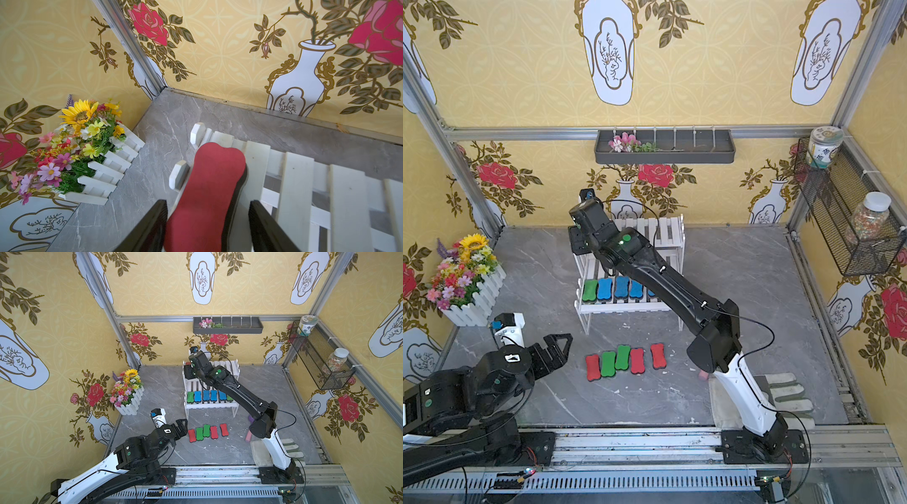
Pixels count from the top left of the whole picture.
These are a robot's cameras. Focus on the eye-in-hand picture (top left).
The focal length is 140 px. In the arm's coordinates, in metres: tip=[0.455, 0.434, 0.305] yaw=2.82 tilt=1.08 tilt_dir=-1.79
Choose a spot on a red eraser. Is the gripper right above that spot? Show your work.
Red eraser: pixel (213, 174)
Going straight down, the gripper lands at: (206, 207)
Error right in the image ≈ 0.007 m
Error up in the image ≈ 0.018 m
Image right, in the arm's axes = (cos(yaw), sin(yaw)) = (cos(2.82), sin(2.82)) = (-0.949, 0.316)
Image up, in the arm's axes = (-sin(yaw), cos(yaw)) = (-0.316, -0.949)
Move = error right × image right + error up × image up = 0.007 × (-0.949, 0.316) + 0.018 × (-0.316, -0.949) = (-0.012, -0.015) m
New position = tip + move = (0.455, 0.434) + (-0.012, -0.015) = (0.443, 0.419) m
Distance to move = √((-0.012)² + (-0.015)²) = 0.019 m
Lined up (within 0.02 m)? 0.019 < 0.02, so yes
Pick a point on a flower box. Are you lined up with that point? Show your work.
Flower box: pixel (87, 152)
Going straight down, the gripper lands at: (206, 207)
Error right in the image ≈ -0.299 m
Error up in the image ≈ 0.122 m
Image right, in the arm's axes = (cos(yaw), sin(yaw)) = (cos(2.82), sin(2.82)) = (-0.949, 0.316)
Image up, in the arm's axes = (-sin(yaw), cos(yaw)) = (-0.316, -0.949)
Move = error right × image right + error up × image up = -0.299 × (-0.949, 0.316) + 0.122 × (-0.316, -0.949) = (0.245, -0.210) m
New position = tip + move = (0.455, 0.434) + (0.245, -0.210) = (0.700, 0.224) m
Distance to move = √(0.245² + (-0.210)²) = 0.323 m
Lined up (within 0.02 m)? 0.323 ≥ 0.02, so no
